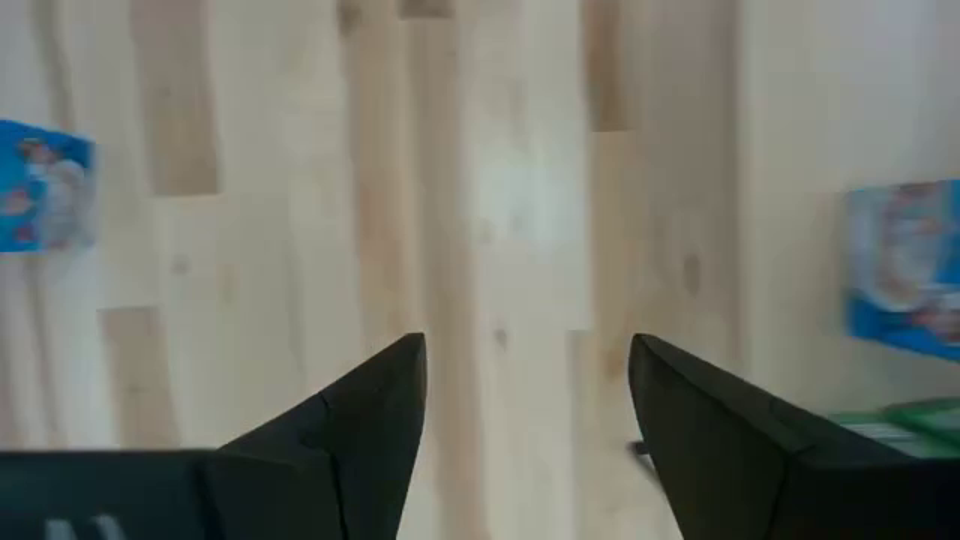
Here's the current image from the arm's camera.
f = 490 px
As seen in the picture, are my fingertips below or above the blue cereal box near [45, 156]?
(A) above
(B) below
(B) below
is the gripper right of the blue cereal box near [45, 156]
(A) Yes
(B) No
(A) Yes
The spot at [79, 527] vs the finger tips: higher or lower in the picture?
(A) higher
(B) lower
(B) lower
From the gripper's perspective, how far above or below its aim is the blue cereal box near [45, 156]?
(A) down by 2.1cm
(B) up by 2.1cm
(B) up by 2.1cm
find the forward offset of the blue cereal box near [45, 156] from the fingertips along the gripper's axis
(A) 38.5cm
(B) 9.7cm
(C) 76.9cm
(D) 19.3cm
(D) 19.3cm
